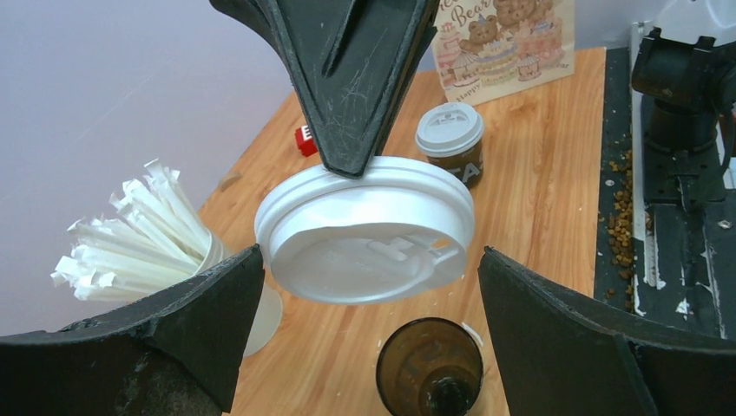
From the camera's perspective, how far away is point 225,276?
0.110m

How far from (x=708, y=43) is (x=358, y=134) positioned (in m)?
0.405

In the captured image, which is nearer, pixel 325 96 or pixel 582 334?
pixel 582 334

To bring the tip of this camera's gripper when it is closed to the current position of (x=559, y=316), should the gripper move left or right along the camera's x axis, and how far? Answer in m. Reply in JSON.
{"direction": "right", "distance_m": 0.044}

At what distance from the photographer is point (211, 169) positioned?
79.2 centimetres

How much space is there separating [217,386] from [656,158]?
0.531 m

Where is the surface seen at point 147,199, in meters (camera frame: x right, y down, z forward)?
(-0.247, -0.013, 0.404)

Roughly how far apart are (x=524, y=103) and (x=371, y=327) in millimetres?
439

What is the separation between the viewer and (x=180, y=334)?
84 mm

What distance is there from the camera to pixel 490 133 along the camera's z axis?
59.9 centimetres

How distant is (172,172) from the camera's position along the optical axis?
41.1cm

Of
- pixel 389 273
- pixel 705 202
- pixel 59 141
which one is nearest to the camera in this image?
pixel 389 273

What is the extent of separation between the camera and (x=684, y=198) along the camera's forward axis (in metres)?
0.406

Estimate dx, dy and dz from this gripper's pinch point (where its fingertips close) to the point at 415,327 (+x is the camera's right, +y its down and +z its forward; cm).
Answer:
(3.7, 8.5, 18.3)

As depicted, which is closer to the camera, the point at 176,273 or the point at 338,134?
the point at 338,134

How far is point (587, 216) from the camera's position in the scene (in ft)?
1.455

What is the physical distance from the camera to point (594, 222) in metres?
0.435

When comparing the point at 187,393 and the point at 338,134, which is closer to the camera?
the point at 187,393

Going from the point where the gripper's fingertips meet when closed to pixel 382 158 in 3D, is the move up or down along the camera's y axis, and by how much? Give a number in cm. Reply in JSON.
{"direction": "up", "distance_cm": 3.5}

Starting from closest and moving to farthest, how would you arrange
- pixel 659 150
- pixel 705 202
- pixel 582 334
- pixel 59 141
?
pixel 582 334, pixel 705 202, pixel 659 150, pixel 59 141

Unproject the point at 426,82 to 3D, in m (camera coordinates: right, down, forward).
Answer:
(0.107, -0.266, 0.771)

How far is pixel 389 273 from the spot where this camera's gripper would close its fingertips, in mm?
11

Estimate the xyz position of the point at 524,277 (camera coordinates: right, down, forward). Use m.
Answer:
(0.044, 0.019, 0.110)

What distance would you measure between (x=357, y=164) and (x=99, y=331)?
7.6cm

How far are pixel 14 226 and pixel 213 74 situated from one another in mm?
440

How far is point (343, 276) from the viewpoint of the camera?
0.150m

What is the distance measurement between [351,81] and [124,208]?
37.5 cm
